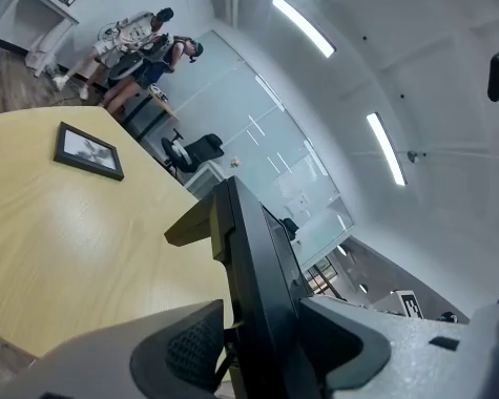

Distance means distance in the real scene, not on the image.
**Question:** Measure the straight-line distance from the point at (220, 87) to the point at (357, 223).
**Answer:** 4.10 metres

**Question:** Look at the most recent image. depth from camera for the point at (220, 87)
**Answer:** 2.67 metres

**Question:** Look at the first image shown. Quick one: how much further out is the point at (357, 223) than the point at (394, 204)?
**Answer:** 0.62 metres

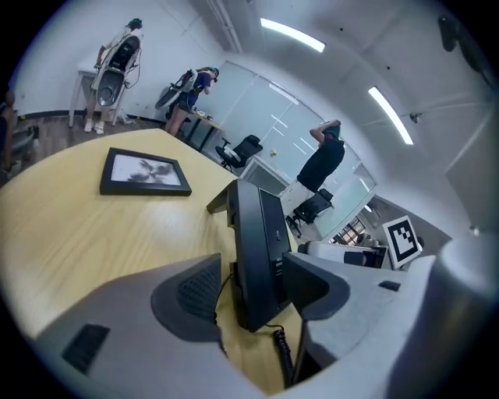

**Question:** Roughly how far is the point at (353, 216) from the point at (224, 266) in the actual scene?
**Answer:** 3.92 metres

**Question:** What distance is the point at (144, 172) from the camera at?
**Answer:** 0.16 metres

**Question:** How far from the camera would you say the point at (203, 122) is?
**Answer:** 2.49 metres

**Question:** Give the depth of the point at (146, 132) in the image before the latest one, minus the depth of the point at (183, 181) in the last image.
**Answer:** 2.17 metres

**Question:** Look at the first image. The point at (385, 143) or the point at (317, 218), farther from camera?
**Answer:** the point at (317, 218)

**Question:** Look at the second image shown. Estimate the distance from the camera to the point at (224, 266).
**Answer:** 0.16 metres

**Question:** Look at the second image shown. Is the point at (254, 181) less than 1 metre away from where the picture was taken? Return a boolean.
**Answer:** false

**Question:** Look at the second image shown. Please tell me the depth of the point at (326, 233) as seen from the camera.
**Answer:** 3.08 metres

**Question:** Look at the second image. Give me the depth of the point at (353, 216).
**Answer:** 2.71 metres

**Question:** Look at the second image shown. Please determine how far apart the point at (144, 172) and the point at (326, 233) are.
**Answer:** 3.97 metres

